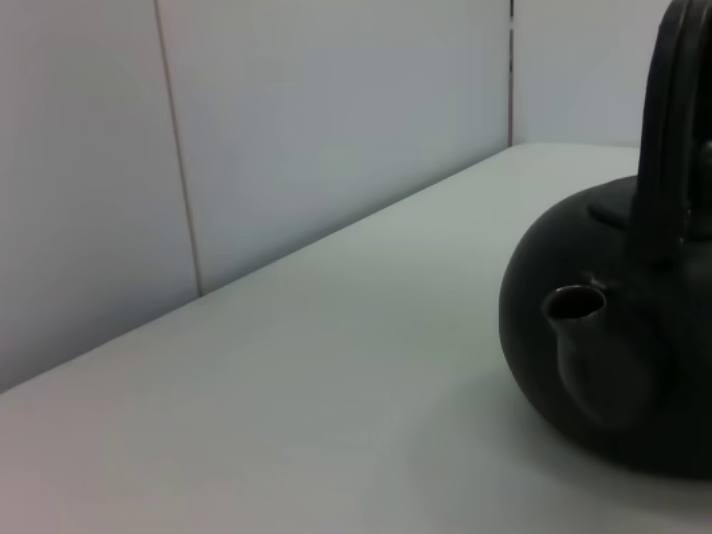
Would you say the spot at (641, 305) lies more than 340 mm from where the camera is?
no
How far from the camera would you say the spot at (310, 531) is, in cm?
27.7 cm
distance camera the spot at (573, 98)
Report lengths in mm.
764 mm
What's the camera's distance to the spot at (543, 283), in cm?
29.0 cm
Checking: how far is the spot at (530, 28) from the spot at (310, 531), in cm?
60.1 cm
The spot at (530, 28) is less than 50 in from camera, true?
yes
